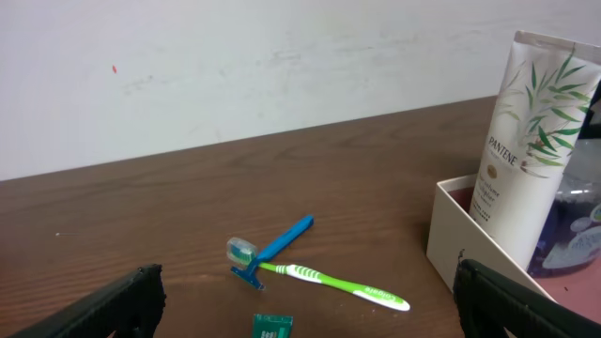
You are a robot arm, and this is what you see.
I want a half-size crop that includes the white Pantene tube. Which half do I discard, left or right? Answer: Left
Sweeping right in the camera image, does the gripper travel toward or away from the white Pantene tube? Answer: Toward
